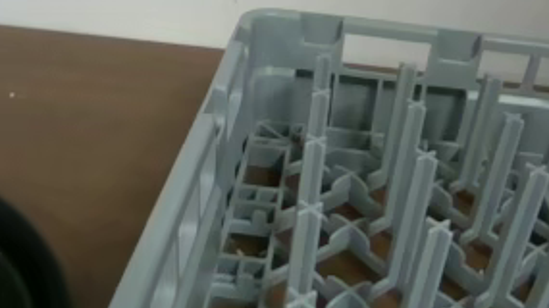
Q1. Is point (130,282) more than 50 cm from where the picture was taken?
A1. No.

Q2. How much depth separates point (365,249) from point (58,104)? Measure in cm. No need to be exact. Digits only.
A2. 15

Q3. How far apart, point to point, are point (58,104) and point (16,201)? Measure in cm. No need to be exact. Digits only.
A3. 13

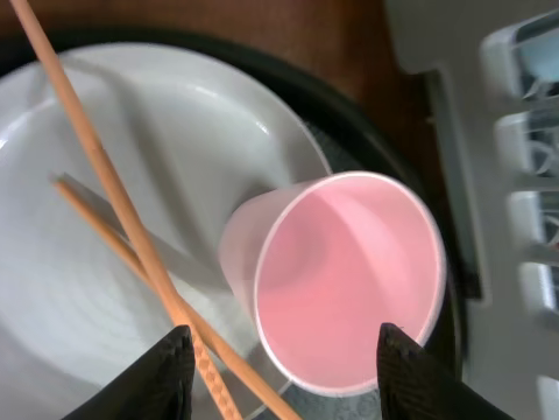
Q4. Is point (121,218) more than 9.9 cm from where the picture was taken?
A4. Yes.

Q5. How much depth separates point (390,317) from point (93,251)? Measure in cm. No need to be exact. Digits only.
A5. 3

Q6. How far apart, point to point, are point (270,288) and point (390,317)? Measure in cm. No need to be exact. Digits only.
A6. 7

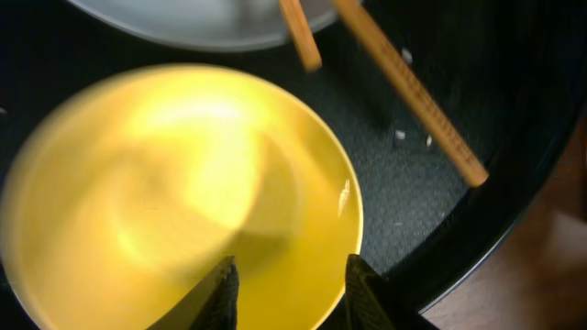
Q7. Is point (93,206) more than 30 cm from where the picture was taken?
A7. No.

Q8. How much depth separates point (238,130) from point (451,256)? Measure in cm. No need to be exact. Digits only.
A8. 3

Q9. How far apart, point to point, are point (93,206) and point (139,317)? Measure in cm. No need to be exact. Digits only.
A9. 5

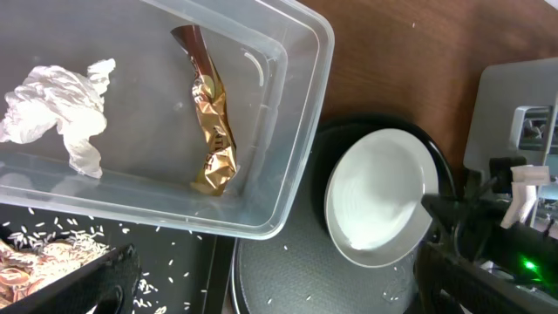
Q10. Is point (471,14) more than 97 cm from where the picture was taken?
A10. No.

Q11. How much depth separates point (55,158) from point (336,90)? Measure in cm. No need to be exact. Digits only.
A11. 11

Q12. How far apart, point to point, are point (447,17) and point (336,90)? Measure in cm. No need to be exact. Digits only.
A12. 23

